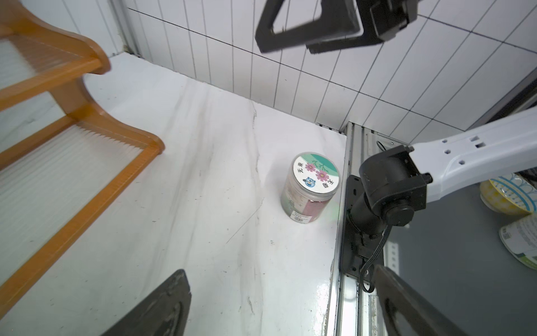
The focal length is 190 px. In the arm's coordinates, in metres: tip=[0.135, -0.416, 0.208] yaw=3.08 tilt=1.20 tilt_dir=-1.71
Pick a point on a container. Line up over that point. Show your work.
Container: at (309, 189)
Going straight down, the gripper lands at: (249, 318)
Error right in the picture ≈ 0.064 m
Error up in the picture ≈ 0.130 m
Picture right, in the arm's axes = (cos(yaw), sin(yaw)) = (cos(3.08), sin(3.08)) = (-0.998, 0.062)
Picture up, in the arm's axes = (-sin(yaw), cos(yaw)) = (-0.062, -0.998)
Move = error right × picture right + error up × picture up = 0.064 × (-0.998, 0.062) + 0.130 × (-0.062, -0.998) = (-0.072, -0.126) m
New position = tip + move = (0.135, -0.416) + (-0.072, -0.126) = (0.063, -0.542) m
Length of the move = √((-0.072)² + (-0.126)²) = 0.145 m
Lined up already (within 0.02 m)? 0.145 ≥ 0.02, so no
